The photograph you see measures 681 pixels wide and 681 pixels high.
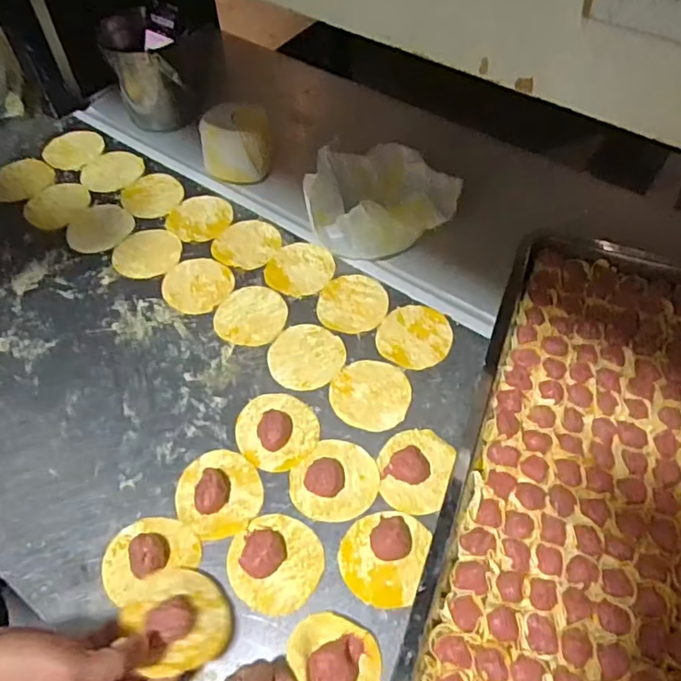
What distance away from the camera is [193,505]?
0.542m

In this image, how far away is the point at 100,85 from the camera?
92.6 centimetres

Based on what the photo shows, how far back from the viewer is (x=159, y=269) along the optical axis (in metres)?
0.706

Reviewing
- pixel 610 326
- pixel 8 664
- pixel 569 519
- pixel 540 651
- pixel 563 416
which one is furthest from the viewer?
pixel 610 326

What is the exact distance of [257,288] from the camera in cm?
68.9

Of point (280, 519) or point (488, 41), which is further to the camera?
point (280, 519)

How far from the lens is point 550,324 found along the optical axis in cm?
61.8

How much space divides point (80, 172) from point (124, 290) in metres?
0.236

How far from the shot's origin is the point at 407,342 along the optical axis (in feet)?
2.124

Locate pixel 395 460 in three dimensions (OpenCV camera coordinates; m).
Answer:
(0.052, 0.114, 0.547)

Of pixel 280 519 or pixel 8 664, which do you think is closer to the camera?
pixel 8 664

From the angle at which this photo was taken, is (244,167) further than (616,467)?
Yes

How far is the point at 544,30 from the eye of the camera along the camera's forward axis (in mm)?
436

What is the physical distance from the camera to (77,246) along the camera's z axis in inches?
28.77

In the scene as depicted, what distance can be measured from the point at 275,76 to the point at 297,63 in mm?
46

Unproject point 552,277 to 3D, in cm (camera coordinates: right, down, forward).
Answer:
(24.2, -7.2, 65.9)

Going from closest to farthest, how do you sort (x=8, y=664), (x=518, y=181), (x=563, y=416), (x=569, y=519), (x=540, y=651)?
(x=8, y=664) < (x=540, y=651) < (x=569, y=519) < (x=563, y=416) < (x=518, y=181)

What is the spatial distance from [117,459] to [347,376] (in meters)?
0.247

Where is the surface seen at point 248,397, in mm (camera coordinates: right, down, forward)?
(-97, 60, 611)

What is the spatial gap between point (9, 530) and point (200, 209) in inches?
17.26

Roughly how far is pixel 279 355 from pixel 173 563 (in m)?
0.236

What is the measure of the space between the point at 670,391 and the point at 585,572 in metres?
0.211

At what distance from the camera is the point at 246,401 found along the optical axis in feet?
1.996
